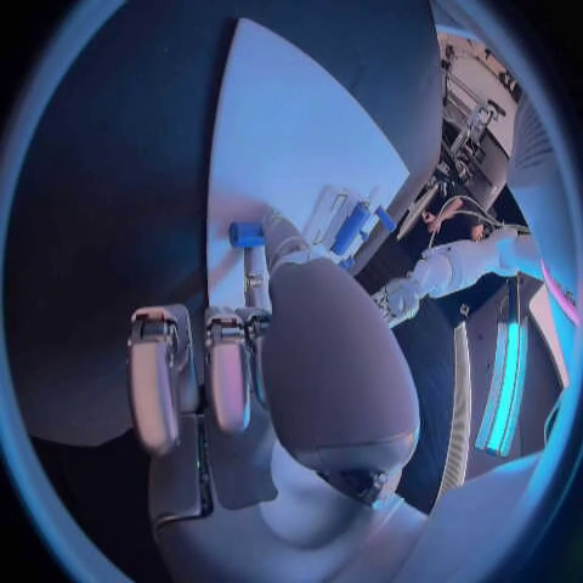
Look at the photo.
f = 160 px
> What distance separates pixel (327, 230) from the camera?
0.177 m
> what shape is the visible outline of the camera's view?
it's round, like a circle.
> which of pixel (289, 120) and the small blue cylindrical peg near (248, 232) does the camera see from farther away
the small blue cylindrical peg near (248, 232)
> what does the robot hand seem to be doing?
it seems to be handling small cylindrical parts over a pale work surface.
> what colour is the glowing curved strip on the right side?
it's bright cyan.
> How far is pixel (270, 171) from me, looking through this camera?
0.098 m
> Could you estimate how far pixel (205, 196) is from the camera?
0.086 m
